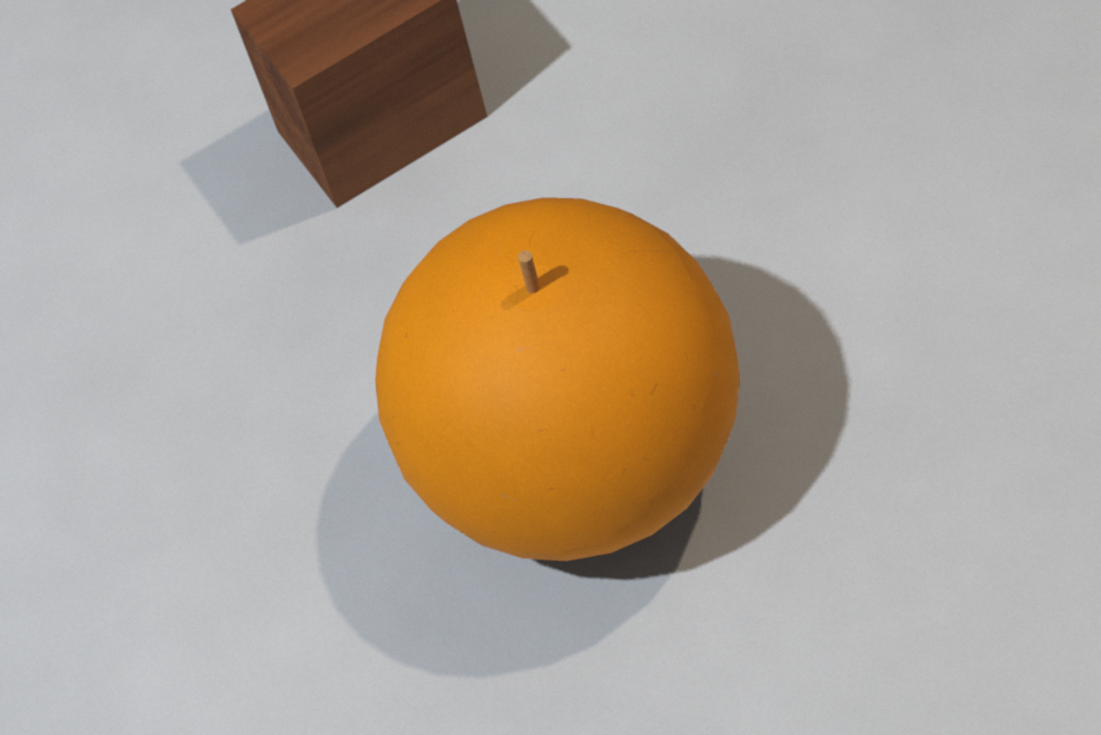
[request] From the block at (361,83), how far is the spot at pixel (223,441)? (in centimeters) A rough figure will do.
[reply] 8 cm.
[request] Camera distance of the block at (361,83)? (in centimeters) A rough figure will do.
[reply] 52 cm.
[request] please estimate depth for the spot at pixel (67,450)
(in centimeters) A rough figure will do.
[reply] 52 cm.
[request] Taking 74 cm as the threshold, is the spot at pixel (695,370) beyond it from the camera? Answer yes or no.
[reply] No.
